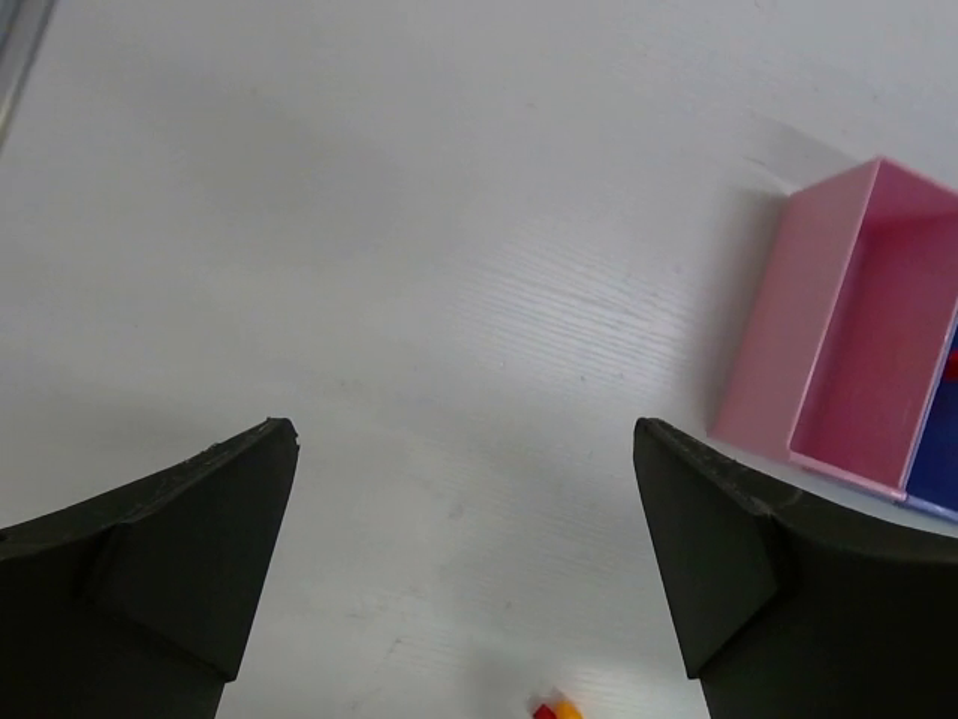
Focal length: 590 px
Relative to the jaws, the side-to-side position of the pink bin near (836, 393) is 22.9 cm to the right.
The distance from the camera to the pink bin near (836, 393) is 36.6 cm.
